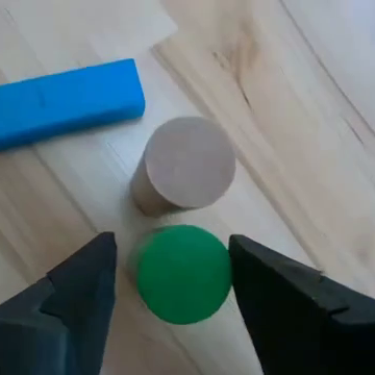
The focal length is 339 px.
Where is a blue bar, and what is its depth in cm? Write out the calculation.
Location: (57, 101)
Endpoints: (51, 75), (65, 133)
Span in the image = √((65 - 51)² + (133 - 75)²) = 60 px
Actual span ≈ 2.7 cm
Depth = focal length · actual span / span in the image = 339 · 2.7 / 60 = 15.3 cm
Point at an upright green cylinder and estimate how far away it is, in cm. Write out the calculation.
Location: (185, 273)
Endpoints: (170, 225), (194, 322)
Span in the image = √((194 - 170)² + (322 - 225)²) = 100 px
Actual span ≈ 3.0 cm
Depth = focal length · actual span / span in the image = 339 · 3.0 / 100 = 10.2 cm
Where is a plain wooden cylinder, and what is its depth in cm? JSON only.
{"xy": [187, 164], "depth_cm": 11.0}
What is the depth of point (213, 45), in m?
0.180
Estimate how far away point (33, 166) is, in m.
0.163
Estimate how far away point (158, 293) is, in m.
0.102
